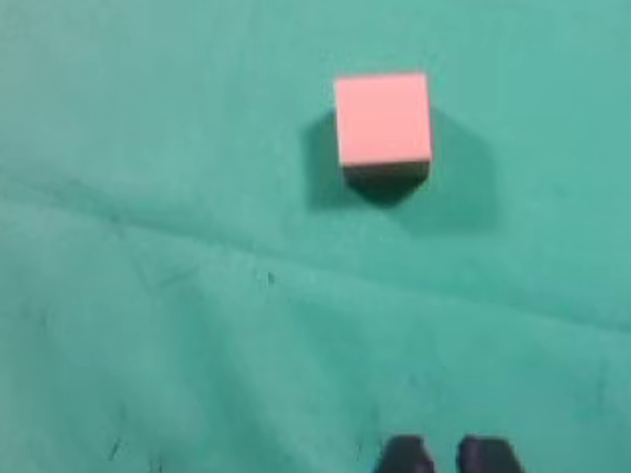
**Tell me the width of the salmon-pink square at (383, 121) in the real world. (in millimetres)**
30 mm

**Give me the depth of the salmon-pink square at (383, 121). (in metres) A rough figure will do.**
0.32 m

